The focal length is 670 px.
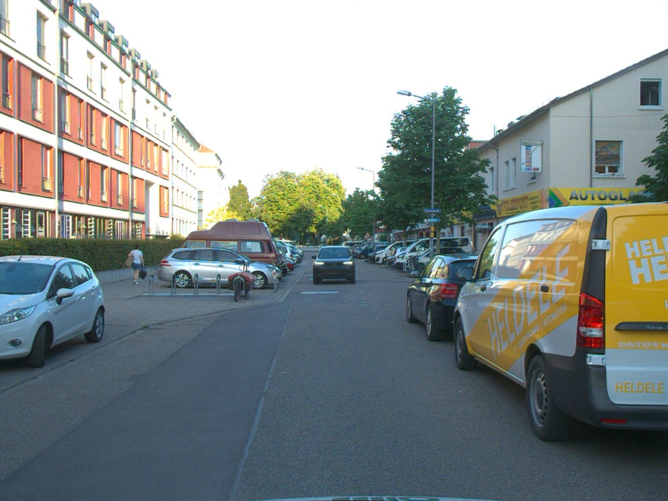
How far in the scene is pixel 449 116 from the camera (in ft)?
118

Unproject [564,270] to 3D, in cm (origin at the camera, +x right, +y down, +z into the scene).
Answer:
(183, 15, 529)

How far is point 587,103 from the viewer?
107 feet

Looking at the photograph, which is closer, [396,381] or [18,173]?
[396,381]

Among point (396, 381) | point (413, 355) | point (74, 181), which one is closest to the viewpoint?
point (396, 381)

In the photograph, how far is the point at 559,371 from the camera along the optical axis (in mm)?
5306

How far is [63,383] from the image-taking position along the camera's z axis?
860 cm

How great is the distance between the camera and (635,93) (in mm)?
32577

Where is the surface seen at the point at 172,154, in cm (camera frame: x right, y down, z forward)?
(-1643, -933, 6883)

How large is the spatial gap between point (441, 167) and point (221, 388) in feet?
95.0

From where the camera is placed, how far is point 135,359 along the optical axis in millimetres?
10251

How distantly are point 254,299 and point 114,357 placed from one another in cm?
976

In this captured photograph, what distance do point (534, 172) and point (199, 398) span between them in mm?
29298

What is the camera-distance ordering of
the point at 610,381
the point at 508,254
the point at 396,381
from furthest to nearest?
the point at 396,381 → the point at 508,254 → the point at 610,381

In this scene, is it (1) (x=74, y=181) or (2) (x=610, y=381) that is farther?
(1) (x=74, y=181)

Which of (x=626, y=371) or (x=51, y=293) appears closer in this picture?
(x=626, y=371)

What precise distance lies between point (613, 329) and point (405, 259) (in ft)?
119

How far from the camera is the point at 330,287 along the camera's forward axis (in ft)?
86.0

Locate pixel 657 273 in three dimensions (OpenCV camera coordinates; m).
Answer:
(2.27, 0.15, 4.69)

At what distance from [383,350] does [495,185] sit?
34599mm

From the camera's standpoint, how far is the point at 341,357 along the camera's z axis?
9.59 metres

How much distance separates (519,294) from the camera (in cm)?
619

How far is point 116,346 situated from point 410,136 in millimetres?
25483
